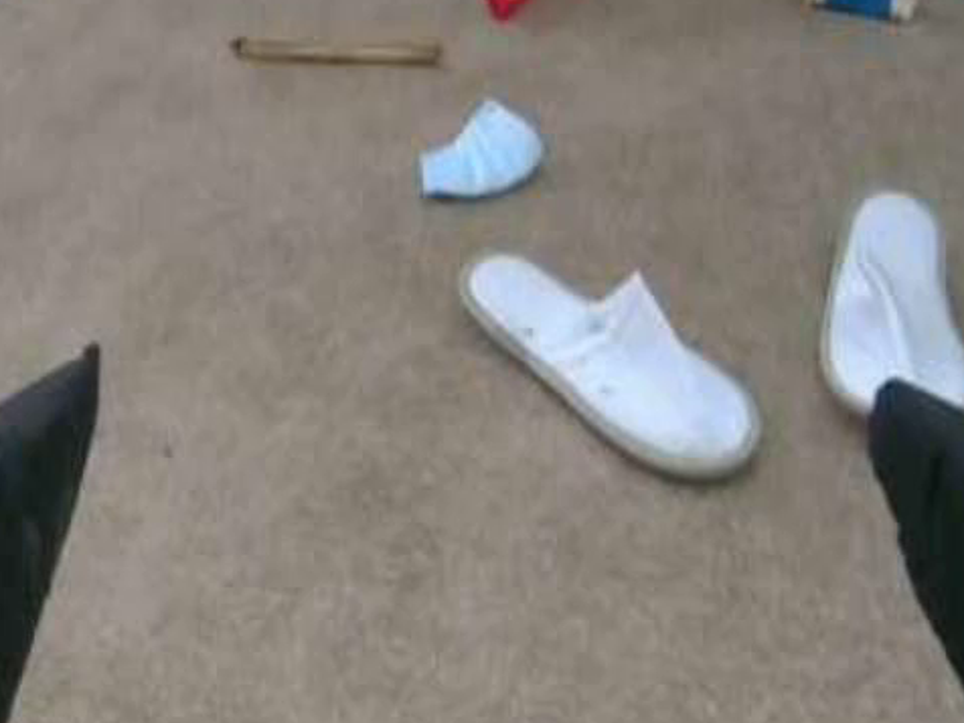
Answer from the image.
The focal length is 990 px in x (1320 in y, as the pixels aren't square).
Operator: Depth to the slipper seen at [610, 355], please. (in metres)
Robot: 0.723 metres
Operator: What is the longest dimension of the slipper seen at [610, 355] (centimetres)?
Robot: 23.9 centimetres
